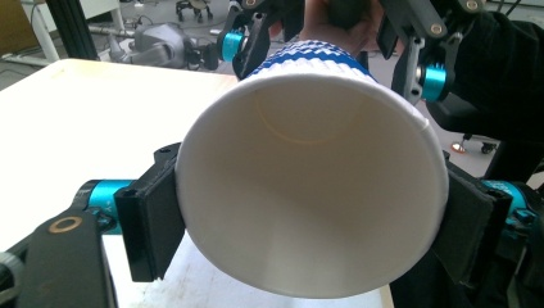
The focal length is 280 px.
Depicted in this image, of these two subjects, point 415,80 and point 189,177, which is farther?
point 415,80

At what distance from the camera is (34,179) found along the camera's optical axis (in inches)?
11.93

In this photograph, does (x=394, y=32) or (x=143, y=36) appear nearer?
(x=394, y=32)

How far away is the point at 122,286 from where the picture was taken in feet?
0.73

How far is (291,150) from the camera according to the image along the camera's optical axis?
10.5cm

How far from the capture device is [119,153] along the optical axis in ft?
1.13

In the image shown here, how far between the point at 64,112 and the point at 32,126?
44 millimetres

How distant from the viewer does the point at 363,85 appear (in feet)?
0.21

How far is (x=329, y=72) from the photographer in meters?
0.07

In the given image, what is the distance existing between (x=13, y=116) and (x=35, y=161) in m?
0.12

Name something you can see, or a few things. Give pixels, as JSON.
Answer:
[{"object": "cup", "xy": [308, 193]}]

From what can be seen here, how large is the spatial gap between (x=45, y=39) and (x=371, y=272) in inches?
92.42

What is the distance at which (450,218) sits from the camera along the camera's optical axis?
0.233ft

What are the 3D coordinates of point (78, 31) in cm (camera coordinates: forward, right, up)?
(110.2, -77.3, 48.9)

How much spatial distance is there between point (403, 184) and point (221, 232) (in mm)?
58

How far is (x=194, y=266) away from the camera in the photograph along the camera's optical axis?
24.2 cm

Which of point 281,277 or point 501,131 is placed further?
point 501,131

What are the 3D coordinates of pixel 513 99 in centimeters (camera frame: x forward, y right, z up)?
(27.1, 23.7, 5.3)
